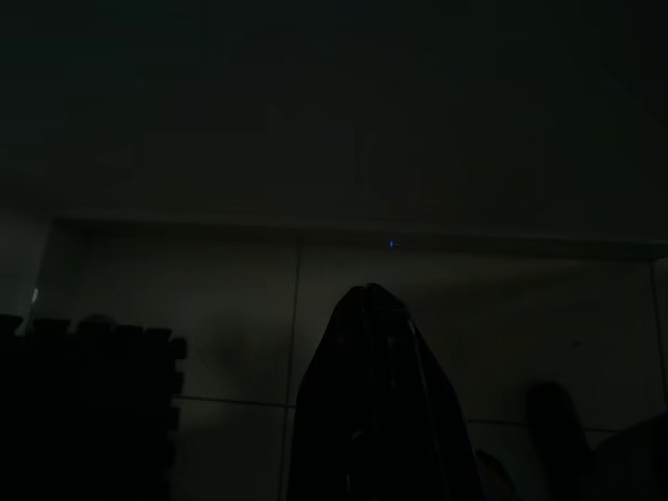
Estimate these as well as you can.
the point at [124, 258] z distance from camera - 79.1 cm
the point at [157, 281] depth (from camera) - 78.3 cm
camera range to the point at [132, 271] - 78.7 cm
the point at [240, 262] depth estimate - 76.1 cm
the point at [97, 238] distance from lens - 79.0 cm
the point at [306, 258] camera distance - 74.1 cm
